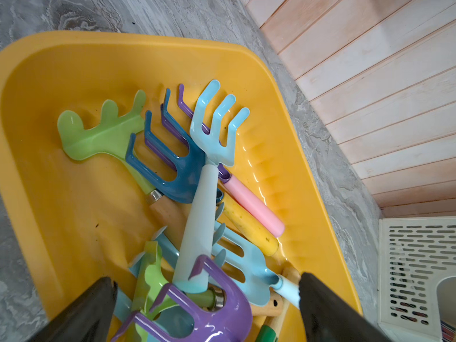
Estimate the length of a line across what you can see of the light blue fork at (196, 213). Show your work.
Actual size ≈ 19.6 cm
Edges: (179, 288), (225, 97)
Size in pixels = √((225 - 179)² + (288 - 97)²) = 196 px
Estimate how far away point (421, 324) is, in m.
0.354
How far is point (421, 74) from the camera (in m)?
0.359
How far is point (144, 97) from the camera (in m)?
0.168
